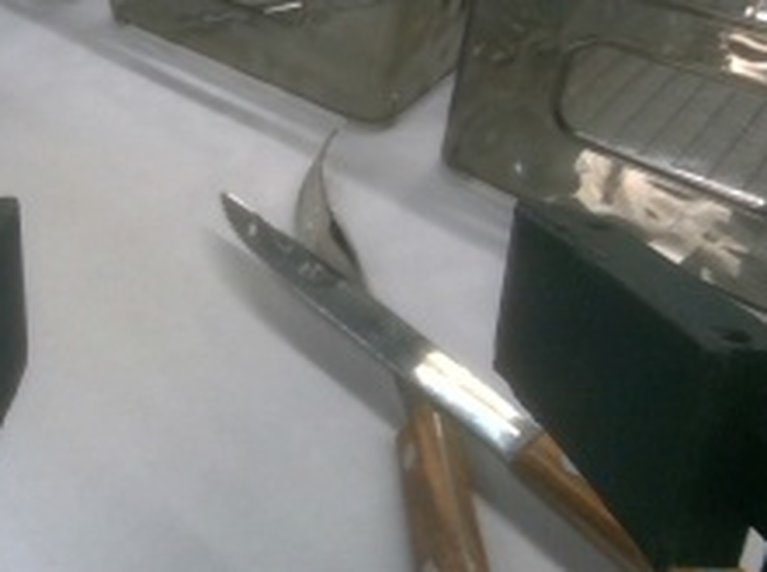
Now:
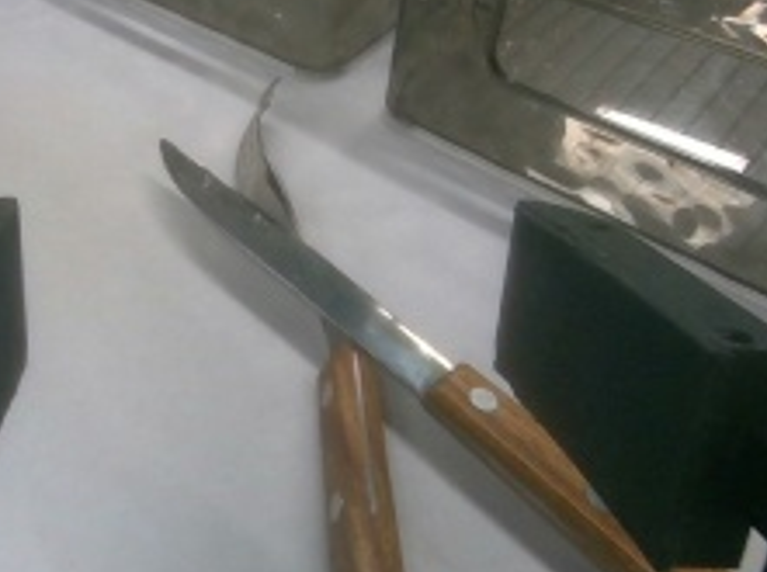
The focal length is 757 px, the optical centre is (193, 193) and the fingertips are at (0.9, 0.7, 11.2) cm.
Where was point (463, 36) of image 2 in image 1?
[523, 88]
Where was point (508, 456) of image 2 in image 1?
[598, 517]
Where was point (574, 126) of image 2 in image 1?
[638, 178]
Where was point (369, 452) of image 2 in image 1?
[460, 519]
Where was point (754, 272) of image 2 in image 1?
out of view
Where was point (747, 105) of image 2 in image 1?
out of view
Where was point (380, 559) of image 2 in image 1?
out of view
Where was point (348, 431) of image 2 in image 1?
[437, 497]
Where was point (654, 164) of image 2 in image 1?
[721, 216]
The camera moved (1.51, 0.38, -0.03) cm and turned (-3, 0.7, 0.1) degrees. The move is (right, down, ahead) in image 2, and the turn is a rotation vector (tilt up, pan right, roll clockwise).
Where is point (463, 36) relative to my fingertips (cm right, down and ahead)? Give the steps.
Same point in image 1: (523, 88)
Lens distortion: small
Without the rotation = (523, 88) rotated by (3, -0.7, -0.1) degrees = (515, 47)
Shift in x = 515 − 463 = 52 px
Pixels from centre = 515 − 193 = 322 px
Depth = (focal length × move right − pixels from centre × move ahead) ÷ shift = (757 × 1.51 − 322 × (-0.03)) ÷ 52 = (1143.07 − (-9.66)) ÷ 52 = 1152.73 ÷ 52 = 22.2 cm
Right of the camera = (x − centre x) × depth ÷ focal length = (463 − 193) × 22.2 ÷ 757 = 7.9 cm
Down from the camera = (y − centre y) × depth ÷ focal length = (36 − 193) × 22.2 ÷ 757 = -4.6 cm
Offset = (right, down, depth) − fingertips = (7.9, -4.6, 22.2) − (0.9, 0.7, 11.2) = (7.0, -5.3, 11.0) cm
Between the fingers? no
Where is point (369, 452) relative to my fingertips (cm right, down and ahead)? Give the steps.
Same point in image 1: (460, 519)
Lens distortion: small
Without the rotation = (460, 519) rotated by (3, -0.7, -0.1) degrees = (445, 471)
Shift in x = 445 − 369 = 76 px
Pixels from centre = 445 − 193 = 252 px
Depth = (focal length × move right − pixels from centre × move ahead) ÷ shift = (757 × 1.51 − 252 × (-0.03)) ÷ 76 = (1143.07 − (-7.56)) ÷ 76 = 1150.63 ÷ 76 = 15.1 cm
Right of the camera = (x − centre x) × depth ÷ focal length = (369 − 193) × 15.1 ÷ 757 = 3.5 cm
Down from the camera = (y − centre y) × depth ÷ focal length = (452 − 193) × 15.1 ÷ 757 = 5.2 cm
Offset = (right, down, depth) − fingertips = (3.5, 5.2, 15.1) − (0.9, 0.7, 11.2) = (2.6, 4.5, 3.9) cm
Between the fingers? no
